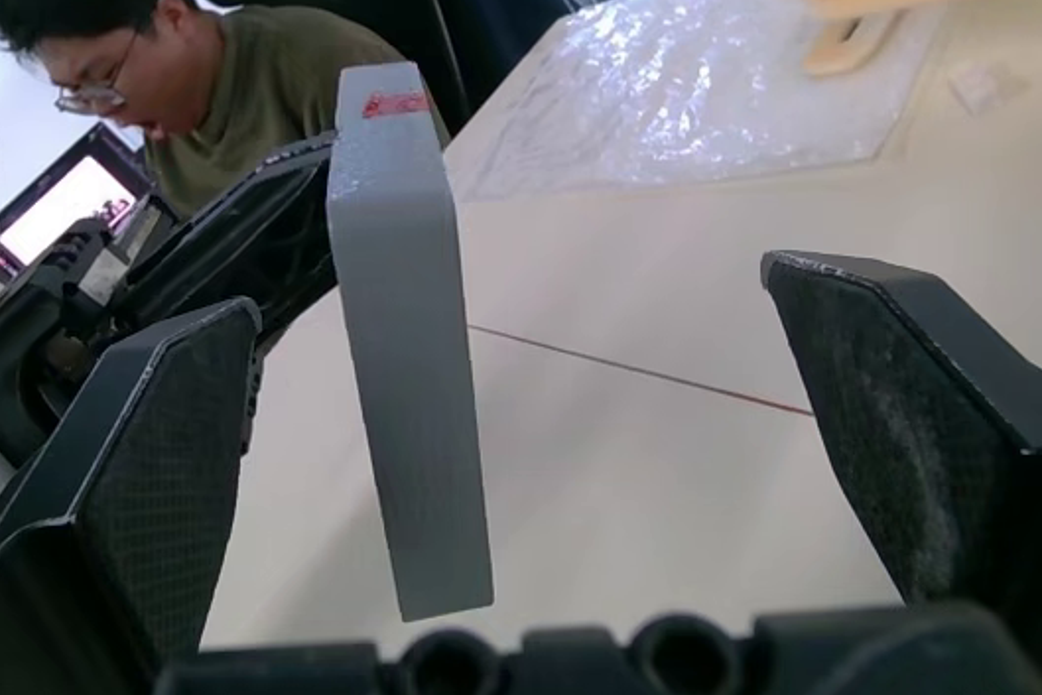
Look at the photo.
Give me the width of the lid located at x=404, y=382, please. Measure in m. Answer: 0.015
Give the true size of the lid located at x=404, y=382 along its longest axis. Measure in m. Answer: 0.090
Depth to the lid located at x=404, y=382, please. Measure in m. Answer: 0.100
